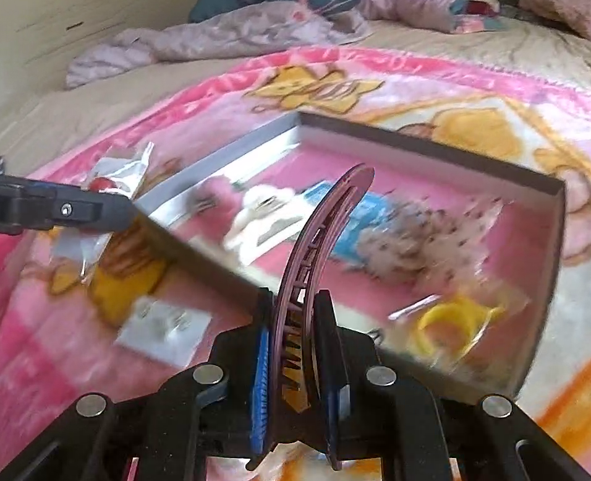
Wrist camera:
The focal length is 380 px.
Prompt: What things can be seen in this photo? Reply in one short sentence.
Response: There is a dark-rimmed open box holding assorted small items, a curved dark red strip held by a black gripper, some small clear packets, and bunched fabric at the back.

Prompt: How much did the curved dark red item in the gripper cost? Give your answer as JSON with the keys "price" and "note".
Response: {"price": null, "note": "The photo doesn't show what it cost, so I can't tell."}

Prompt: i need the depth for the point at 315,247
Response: 11.6 centimeters.

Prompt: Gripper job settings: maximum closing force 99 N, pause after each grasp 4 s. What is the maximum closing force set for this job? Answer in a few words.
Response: 99 N

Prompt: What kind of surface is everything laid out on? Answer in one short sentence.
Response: Everything is on a brightly patterned cloth in pink, orange, yellow and white.

